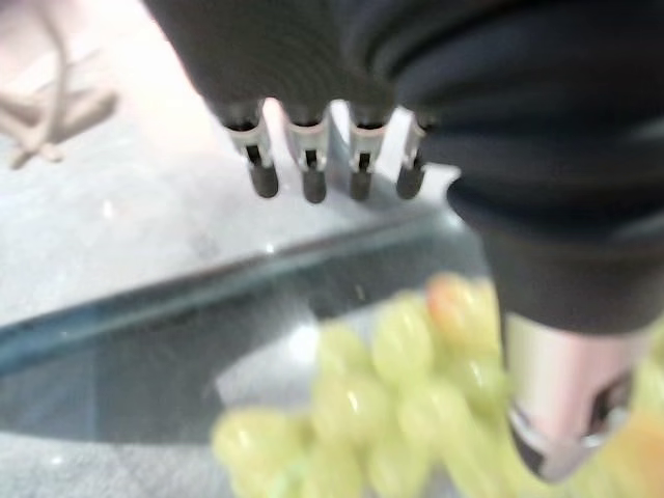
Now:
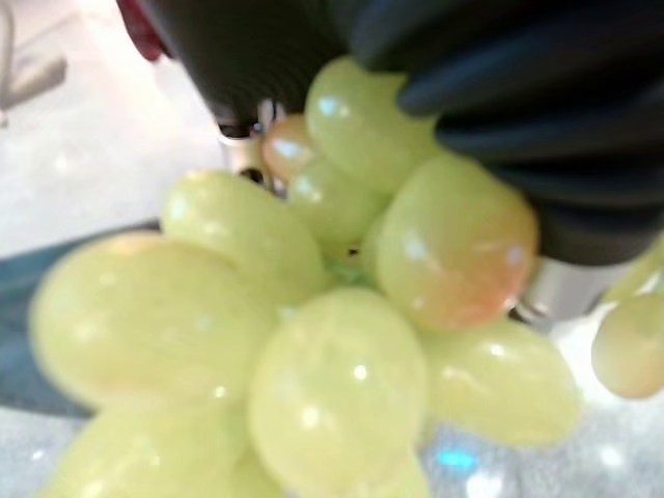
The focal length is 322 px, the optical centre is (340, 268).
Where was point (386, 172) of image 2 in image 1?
hidden
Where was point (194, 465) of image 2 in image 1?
out of view
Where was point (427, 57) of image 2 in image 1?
on the gripper
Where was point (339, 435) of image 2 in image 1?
out of view
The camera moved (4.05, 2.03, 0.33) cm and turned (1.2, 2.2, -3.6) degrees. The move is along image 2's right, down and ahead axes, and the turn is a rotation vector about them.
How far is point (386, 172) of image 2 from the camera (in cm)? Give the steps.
Match in image 1: hidden, so can't triangulate
Depth ≈ 7.2 cm
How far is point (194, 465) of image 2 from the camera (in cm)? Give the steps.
Match in image 1: out of view, so can't triangulate
Depth ≈ 7.3 cm
